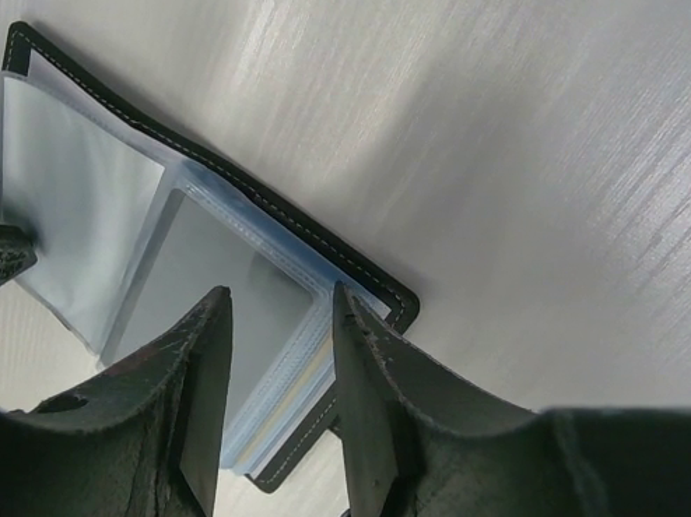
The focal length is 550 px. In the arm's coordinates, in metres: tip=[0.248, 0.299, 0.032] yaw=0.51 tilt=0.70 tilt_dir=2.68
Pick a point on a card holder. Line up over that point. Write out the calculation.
Card holder: pixel (143, 218)
Where the gripper would land: (297, 283)
Gap right in the image ~ -0.055 m
Gap up in the image ~ 0.012 m
Image right, in the arm's axes = (cos(yaw), sin(yaw)) = (cos(0.51), sin(0.51)) = (0.873, 0.488)
Image up, in the arm's axes = (-sin(yaw), cos(yaw)) = (-0.488, 0.873)
Move = gap right * image right + gap up * image up = -0.055 * (0.873, 0.488) + 0.012 * (-0.488, 0.873) = (-0.054, -0.016) m
Target = tip + move = (0.248, 0.299) + (-0.054, -0.016) = (0.194, 0.283) m
Distance to move = sqrt((-0.054)**2 + (-0.016)**2) = 0.056 m
Already lined up (within 0.02 m)? 0.056 >= 0.02, so no
